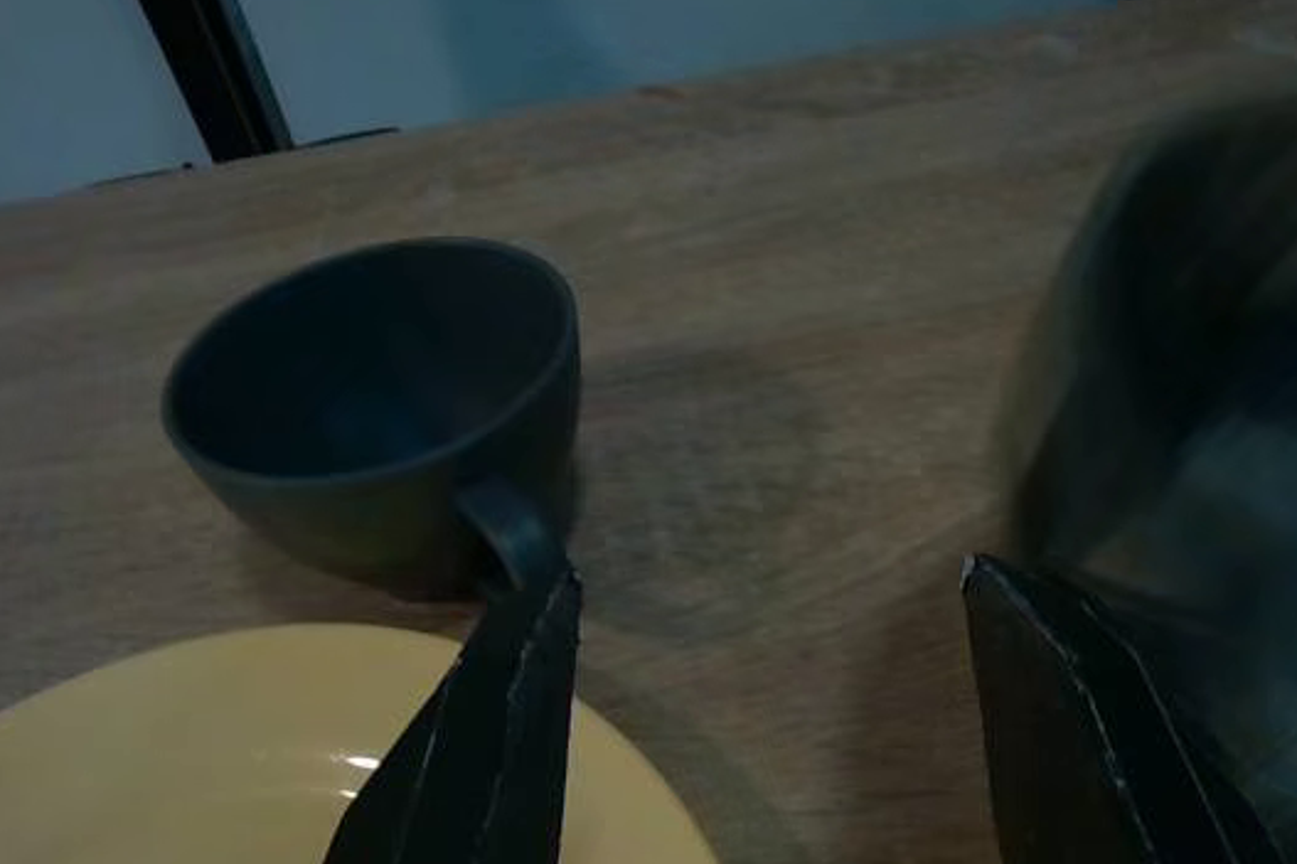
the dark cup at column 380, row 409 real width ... 9.0 centimeters
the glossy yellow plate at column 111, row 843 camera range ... 19.2 centimeters
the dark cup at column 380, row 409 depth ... 26.8 centimeters
